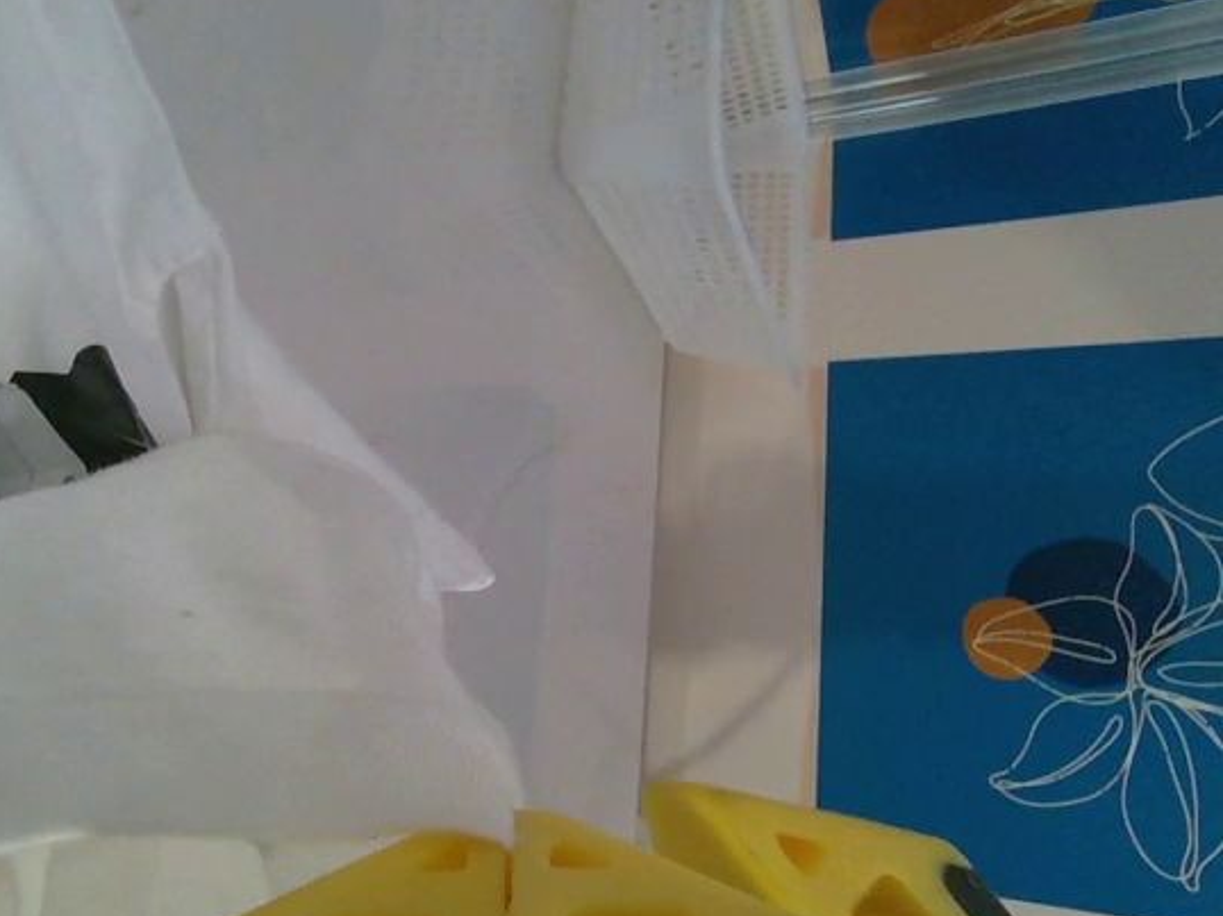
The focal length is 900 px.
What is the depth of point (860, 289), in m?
0.76
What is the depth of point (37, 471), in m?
0.19
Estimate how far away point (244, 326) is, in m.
0.27
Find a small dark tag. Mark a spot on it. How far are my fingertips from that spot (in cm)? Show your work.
Where the fingertips would meet: at (511, 858), depth ≈ 9.4 cm
Small dark tag: at (85, 407), depth ≈ 19.0 cm
Forward = object depth - fingertip depth = 19.0 - 9.4 = 9.6 cm
Right of the fingertips ≈ -8.9 cm
Down from the fingertips ≈ -6.0 cm
Total distance = √(forward² + right² + down²) = √(9.6² + (-8.9)² + (-6.0)²) = 14.4 cm
